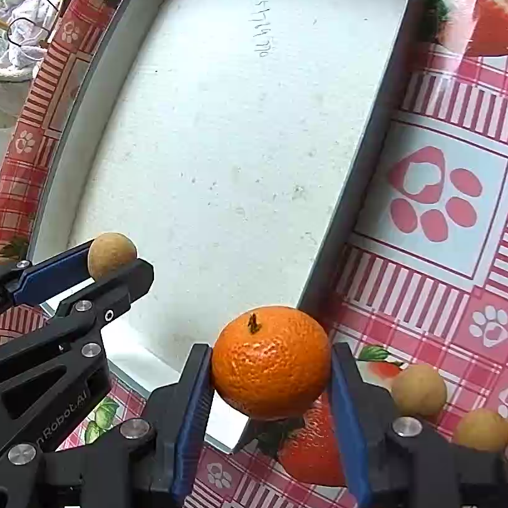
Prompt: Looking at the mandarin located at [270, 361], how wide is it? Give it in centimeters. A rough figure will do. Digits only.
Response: 3

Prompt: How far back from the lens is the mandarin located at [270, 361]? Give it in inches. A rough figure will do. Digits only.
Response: 4

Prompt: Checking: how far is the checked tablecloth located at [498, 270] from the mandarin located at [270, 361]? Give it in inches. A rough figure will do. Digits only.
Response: 5

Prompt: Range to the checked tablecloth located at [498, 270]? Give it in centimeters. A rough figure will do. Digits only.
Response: 15

